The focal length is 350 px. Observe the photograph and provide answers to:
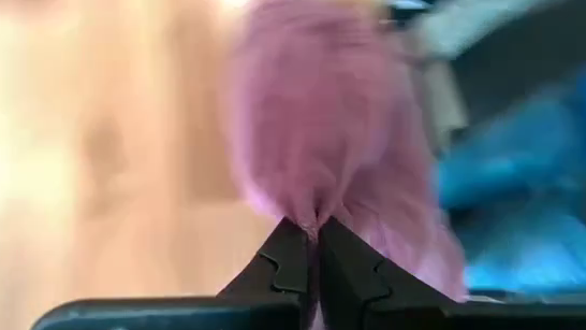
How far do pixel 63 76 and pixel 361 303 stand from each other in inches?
7.61

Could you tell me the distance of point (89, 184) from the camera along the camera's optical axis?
0.575 feet

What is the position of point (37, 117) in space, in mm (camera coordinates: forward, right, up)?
(169, -127, 23)

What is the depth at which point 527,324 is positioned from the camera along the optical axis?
3.6 centimetres

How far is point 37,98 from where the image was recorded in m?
0.171

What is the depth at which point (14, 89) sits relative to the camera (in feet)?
0.546

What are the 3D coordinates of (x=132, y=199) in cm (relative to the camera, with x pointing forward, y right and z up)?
(18.6, -8.7, -1.9)

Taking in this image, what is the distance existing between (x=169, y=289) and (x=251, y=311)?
0.562ft

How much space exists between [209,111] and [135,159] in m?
0.059

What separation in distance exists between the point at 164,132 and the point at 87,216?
6.3 cm

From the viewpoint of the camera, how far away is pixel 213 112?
9.07 inches

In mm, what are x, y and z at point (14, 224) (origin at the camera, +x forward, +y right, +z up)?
(153, -126, -27)

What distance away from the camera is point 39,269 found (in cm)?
15.4

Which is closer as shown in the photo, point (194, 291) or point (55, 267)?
point (55, 267)

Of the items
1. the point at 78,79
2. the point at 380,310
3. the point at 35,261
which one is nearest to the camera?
the point at 380,310

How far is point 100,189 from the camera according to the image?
17.8 centimetres

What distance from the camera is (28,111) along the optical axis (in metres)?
0.168

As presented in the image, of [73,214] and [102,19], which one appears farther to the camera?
[102,19]

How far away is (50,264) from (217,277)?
8.4 cm

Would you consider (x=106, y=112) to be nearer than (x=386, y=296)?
No

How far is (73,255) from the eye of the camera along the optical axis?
0.163 metres

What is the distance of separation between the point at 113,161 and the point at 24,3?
0.307 feet

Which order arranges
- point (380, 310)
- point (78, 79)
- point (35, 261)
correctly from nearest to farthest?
point (380, 310) → point (35, 261) → point (78, 79)
